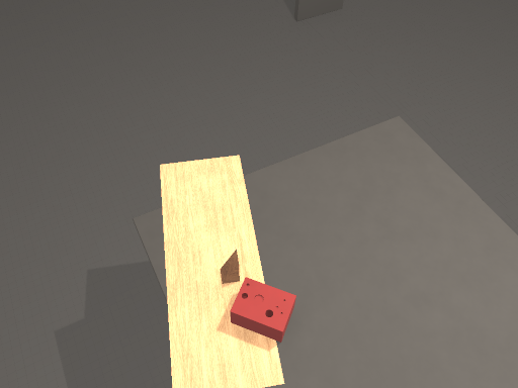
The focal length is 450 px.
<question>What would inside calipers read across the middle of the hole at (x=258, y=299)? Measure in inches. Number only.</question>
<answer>0.9</answer>
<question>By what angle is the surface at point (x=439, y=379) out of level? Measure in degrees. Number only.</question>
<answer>0</answer>
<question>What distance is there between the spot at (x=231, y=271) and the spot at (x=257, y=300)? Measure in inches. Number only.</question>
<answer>4.1</answer>
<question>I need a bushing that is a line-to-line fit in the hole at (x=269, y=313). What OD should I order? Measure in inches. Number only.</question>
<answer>0.7</answer>
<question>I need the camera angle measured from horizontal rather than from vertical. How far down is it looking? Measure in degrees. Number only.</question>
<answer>53</answer>
